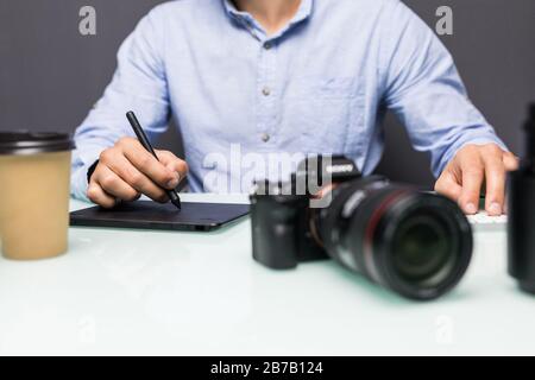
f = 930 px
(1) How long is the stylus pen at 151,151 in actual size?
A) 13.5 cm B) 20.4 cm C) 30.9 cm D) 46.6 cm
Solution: A) 13.5 cm
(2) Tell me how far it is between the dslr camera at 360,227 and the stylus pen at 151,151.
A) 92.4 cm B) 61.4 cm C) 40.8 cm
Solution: C) 40.8 cm
